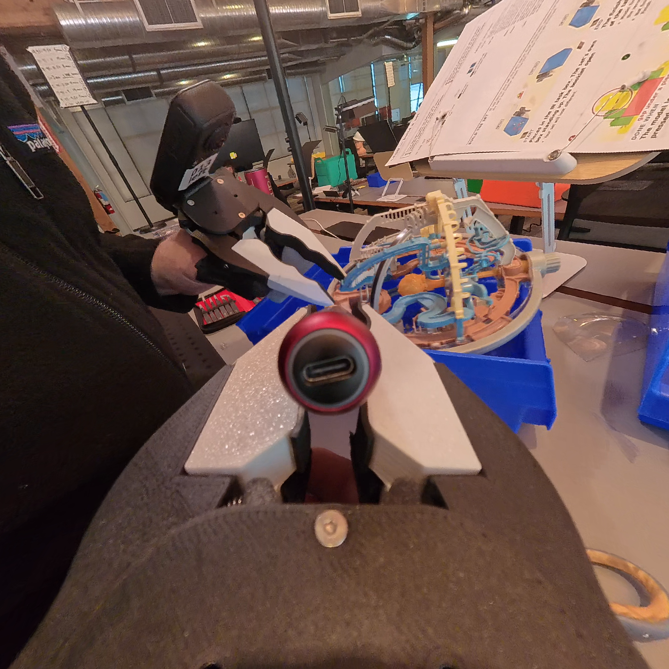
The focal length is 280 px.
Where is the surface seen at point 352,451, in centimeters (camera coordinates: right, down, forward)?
(1.7, 10.8, 26.1)

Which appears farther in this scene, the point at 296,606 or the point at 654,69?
the point at 654,69

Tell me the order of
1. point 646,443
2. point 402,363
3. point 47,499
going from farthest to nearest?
1. point 646,443
2. point 47,499
3. point 402,363

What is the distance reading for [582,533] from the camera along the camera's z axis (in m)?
0.19

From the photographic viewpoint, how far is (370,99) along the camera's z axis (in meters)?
2.21

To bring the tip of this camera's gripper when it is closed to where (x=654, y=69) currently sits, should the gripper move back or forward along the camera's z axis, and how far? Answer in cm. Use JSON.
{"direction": "forward", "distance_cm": 11.9}

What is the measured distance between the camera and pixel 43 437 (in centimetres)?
16.3

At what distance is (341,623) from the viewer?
0.04 meters

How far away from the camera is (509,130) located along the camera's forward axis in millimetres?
361

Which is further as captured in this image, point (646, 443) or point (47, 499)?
point (646, 443)

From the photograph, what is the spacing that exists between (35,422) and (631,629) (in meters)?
0.34

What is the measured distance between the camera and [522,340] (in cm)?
27.5

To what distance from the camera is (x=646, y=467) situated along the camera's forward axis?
212 mm

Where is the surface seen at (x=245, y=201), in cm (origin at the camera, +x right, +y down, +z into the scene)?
(-8.4, -12.5, 26.4)

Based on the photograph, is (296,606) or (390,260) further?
(390,260)

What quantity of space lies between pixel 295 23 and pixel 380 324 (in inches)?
249.51

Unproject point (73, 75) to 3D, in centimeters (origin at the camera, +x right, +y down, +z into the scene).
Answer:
(-186.7, -185.5, 200.7)

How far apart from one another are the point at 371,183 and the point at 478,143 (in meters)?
2.79

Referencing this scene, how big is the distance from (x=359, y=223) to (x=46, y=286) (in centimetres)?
79.0

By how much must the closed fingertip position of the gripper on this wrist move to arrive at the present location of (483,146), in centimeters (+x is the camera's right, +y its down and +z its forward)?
(20.1, -24.0, 22.9)

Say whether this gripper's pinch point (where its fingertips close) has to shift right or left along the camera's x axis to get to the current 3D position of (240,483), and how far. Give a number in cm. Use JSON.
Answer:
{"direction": "left", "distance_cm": 2.1}

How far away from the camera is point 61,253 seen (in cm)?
18.9

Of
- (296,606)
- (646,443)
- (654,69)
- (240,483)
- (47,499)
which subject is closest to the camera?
(296,606)

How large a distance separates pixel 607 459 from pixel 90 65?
720.1 cm

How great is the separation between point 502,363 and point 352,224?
2.511 feet

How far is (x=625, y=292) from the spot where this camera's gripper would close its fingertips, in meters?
0.44

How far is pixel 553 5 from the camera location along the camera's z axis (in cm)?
37.0
